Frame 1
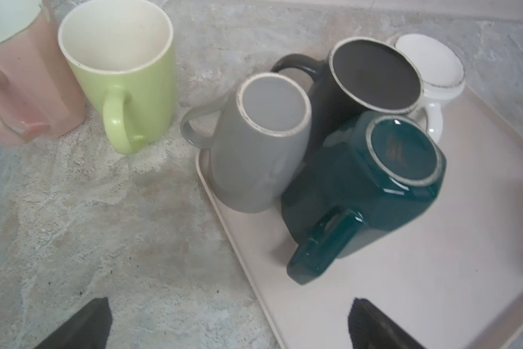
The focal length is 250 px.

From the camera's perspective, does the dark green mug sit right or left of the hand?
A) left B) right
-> B)
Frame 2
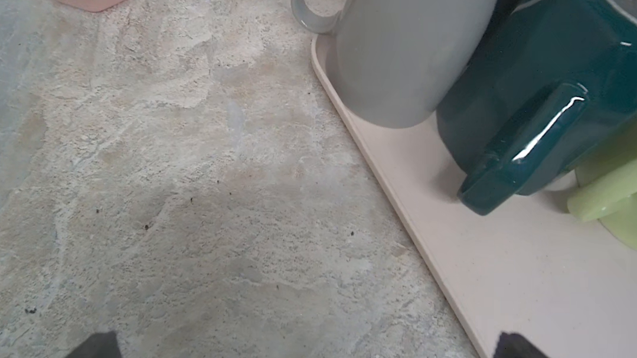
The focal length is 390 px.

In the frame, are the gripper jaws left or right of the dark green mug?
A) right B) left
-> B)
